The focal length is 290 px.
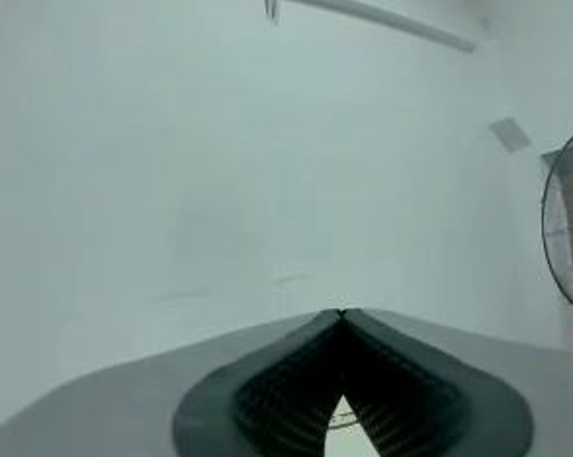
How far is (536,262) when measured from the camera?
50.30 inches

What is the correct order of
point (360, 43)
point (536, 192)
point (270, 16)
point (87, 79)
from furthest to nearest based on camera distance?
point (536, 192) → point (360, 43) → point (270, 16) → point (87, 79)

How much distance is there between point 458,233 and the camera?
1.176 meters

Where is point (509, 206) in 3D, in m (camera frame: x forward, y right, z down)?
(1.323, 1.190, -0.076)

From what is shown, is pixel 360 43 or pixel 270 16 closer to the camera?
pixel 270 16

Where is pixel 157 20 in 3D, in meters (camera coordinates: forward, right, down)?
(0.816, -0.464, -0.671)

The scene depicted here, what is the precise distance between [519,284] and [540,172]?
62.0cm

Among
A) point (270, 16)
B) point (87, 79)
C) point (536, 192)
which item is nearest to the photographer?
point (87, 79)

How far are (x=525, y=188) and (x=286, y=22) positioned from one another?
1496mm

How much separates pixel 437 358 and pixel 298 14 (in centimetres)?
127.1

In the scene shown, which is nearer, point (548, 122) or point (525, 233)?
point (548, 122)

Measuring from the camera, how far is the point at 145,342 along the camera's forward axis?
79.7cm

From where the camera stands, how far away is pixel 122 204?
2.594 ft

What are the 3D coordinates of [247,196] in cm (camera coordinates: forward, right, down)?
(90.2, -12.0, -9.6)

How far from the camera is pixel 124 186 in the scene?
79.3 centimetres

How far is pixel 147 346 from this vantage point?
0.797m

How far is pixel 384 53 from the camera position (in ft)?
3.651

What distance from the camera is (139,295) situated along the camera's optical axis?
2.619 ft

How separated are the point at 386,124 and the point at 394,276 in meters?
0.602

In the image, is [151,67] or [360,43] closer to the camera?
[151,67]

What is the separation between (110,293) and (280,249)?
497mm

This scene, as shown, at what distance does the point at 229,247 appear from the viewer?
0.881 m

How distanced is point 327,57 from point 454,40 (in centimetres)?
88.7
